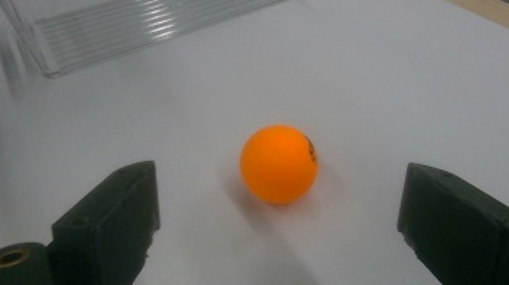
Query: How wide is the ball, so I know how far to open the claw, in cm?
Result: approx. 3.8cm
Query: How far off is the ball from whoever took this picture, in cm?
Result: approx. 15.2cm
